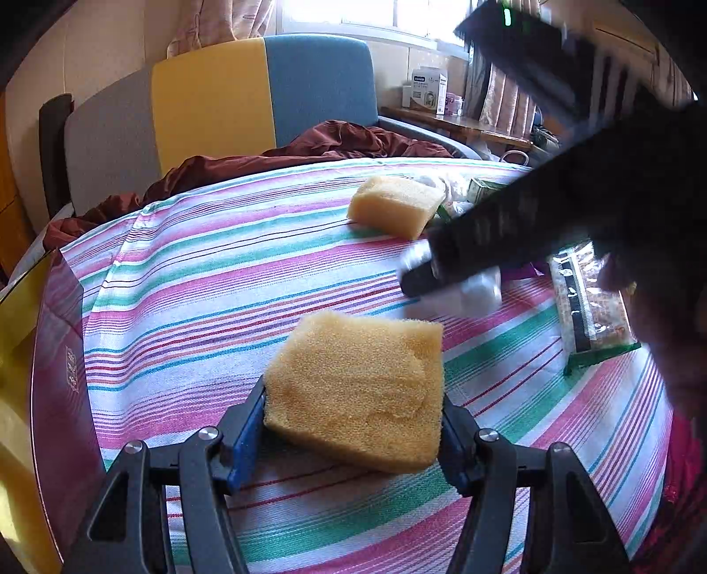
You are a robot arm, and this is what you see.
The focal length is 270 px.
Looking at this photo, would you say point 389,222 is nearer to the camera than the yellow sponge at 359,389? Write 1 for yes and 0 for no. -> 0
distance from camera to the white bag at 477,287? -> About 12.0 centimetres
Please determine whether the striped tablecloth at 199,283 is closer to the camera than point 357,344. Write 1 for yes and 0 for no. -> 0
